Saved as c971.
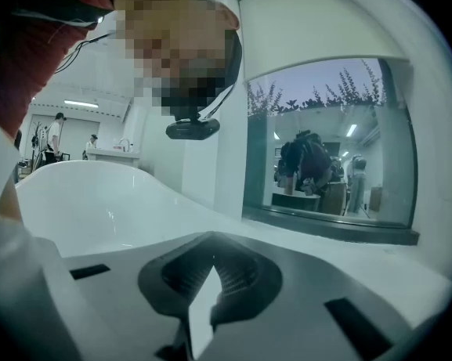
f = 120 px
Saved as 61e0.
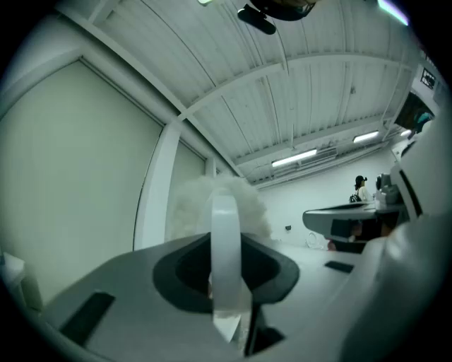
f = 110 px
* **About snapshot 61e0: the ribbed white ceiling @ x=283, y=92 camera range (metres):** 1.258
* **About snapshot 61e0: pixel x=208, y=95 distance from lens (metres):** 1.162
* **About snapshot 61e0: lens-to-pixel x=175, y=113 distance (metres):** 1.318
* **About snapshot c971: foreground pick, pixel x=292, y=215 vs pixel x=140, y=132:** pixel x=292, y=215
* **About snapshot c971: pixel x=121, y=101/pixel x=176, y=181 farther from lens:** pixel x=121, y=101
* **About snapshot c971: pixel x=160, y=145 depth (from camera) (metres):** 1.021
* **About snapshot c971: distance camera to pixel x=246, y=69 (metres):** 0.450
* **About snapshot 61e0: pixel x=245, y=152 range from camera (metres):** 2.506
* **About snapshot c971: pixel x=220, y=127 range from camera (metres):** 0.376
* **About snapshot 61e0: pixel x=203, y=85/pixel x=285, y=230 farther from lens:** pixel x=285, y=230
